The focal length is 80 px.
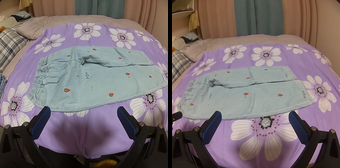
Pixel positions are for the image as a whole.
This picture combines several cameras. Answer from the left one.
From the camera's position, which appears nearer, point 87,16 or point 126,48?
point 126,48

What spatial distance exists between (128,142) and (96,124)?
12.1 cm

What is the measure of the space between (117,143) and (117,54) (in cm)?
42.0

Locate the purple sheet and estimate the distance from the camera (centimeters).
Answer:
(79, 130), 19.4 centimeters

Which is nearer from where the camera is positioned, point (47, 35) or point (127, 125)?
point (127, 125)

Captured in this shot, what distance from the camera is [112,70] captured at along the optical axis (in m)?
0.319

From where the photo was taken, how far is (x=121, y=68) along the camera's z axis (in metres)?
0.327

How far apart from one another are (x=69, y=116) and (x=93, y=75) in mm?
171

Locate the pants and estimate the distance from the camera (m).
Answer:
(97, 80), 0.292 m

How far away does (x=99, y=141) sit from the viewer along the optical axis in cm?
17.3

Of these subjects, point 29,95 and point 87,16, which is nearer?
point 29,95

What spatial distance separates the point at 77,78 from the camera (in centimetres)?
28.0

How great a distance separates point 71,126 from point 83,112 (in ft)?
0.178

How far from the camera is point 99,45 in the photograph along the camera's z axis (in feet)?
1.468

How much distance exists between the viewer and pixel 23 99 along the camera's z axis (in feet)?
0.816

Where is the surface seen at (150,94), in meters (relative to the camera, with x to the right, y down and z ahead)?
(0.279, 0.044, 0.246)

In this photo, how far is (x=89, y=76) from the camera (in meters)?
0.304

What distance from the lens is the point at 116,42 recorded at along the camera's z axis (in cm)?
46.7

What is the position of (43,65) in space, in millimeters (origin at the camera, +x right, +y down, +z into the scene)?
(-186, -84, 329)
